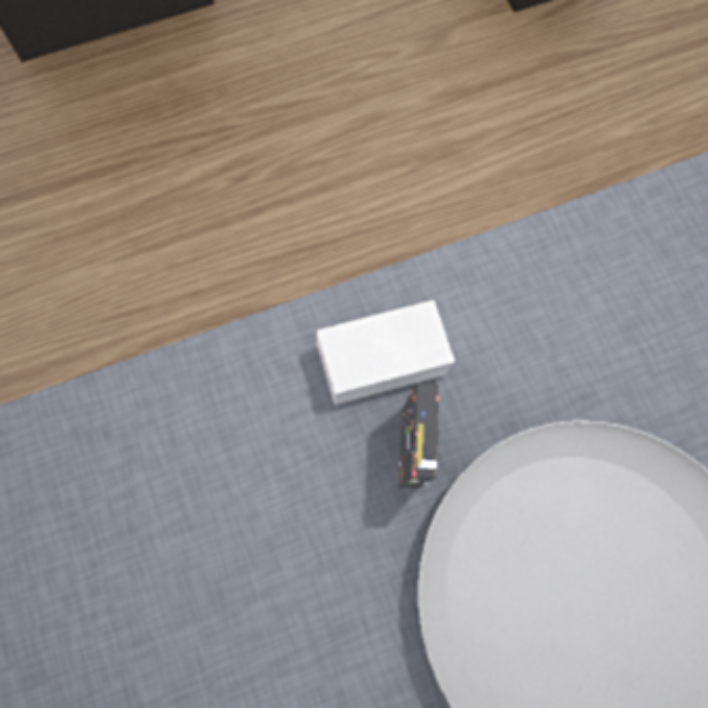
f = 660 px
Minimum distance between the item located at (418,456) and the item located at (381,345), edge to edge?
roughly 19 millimeters
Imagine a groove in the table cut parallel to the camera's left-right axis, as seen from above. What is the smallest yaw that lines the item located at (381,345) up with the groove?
roughly 16°
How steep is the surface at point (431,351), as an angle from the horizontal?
roughly 0°
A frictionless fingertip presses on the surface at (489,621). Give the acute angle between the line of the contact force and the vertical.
roughly 0°
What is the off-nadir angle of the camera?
roughly 17°
